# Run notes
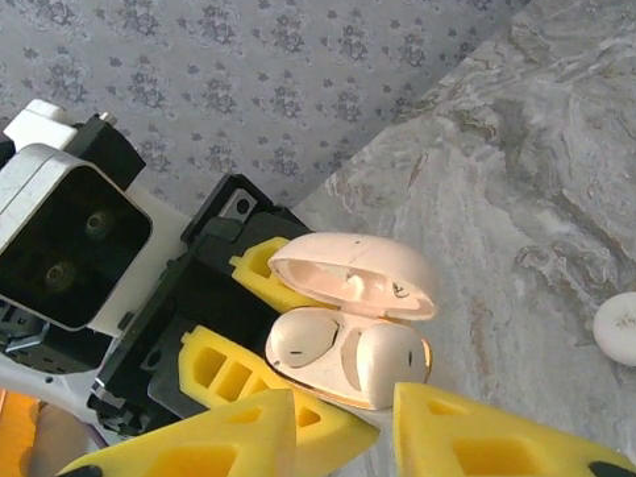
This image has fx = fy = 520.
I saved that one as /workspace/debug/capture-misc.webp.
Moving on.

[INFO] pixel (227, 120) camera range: 66.6 cm
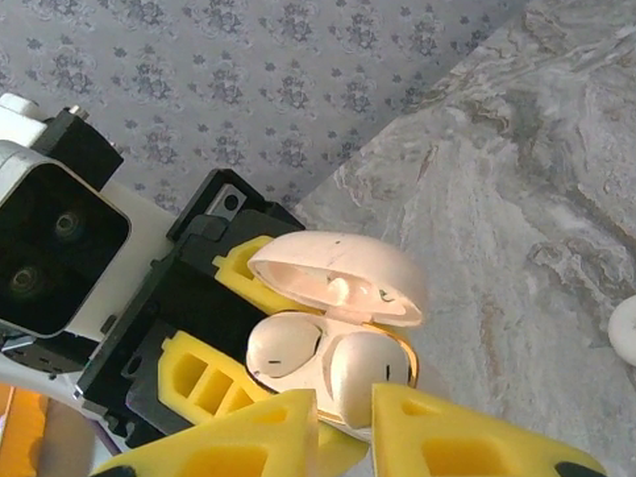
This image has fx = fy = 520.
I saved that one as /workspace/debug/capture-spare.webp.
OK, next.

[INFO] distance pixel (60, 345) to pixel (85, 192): 9.5 cm
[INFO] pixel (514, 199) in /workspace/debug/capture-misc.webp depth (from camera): 46.6 cm
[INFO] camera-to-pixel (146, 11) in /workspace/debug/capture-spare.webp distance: 56.7 cm
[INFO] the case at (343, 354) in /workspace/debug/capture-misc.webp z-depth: 13.8 cm
